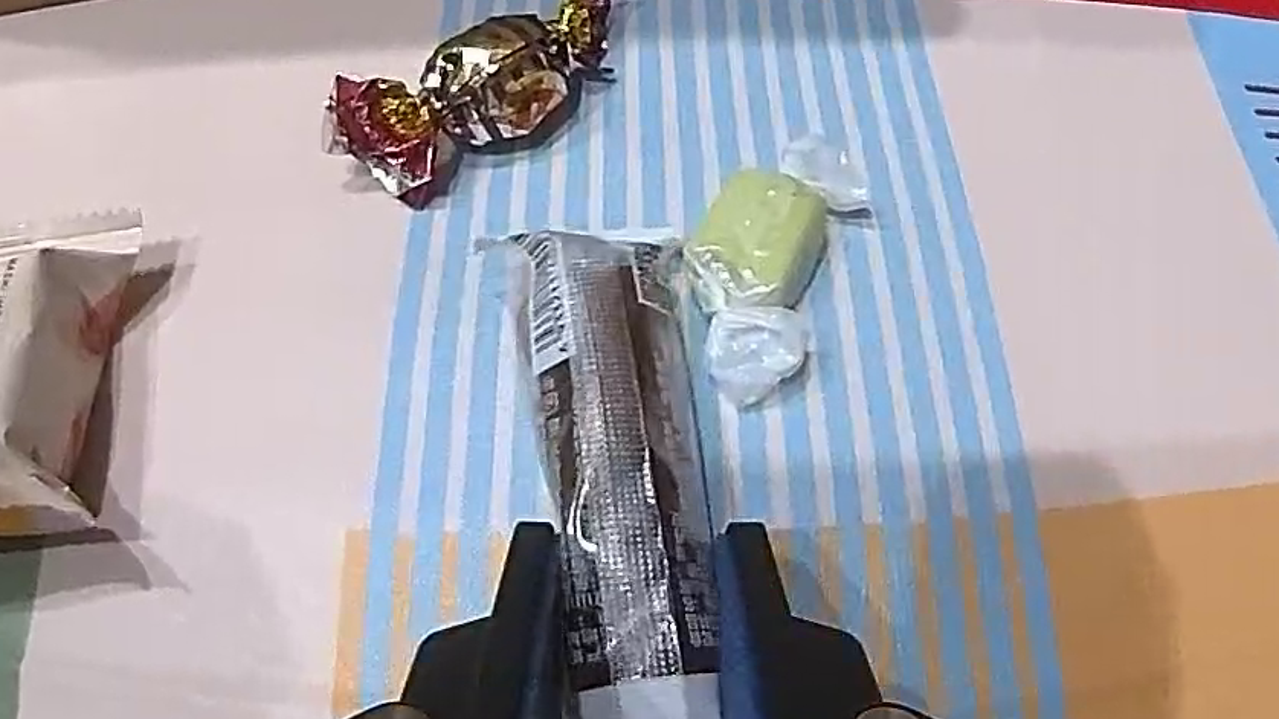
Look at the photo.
1. Suppose someone at the camera is told the brown foil candy located at (499,83) is rightward of the pale green candy located at (754,248). Were they told the truth?
No
2. Which border of the frame, right or left, lies furthest from the colourful patterned cloth located at (1246,420)?
Left
3. Which way would a fan aimed from the brown foil candy located at (499,83) at the pale green candy located at (754,248) push the air, right or left as seen by the camera?
Right
4. A vertical line starts at the photo's centre and slides sideways. To cross the colourful patterned cloth located at (1246,420) before reaching a side edge, which way should it slide, right or left?
Right
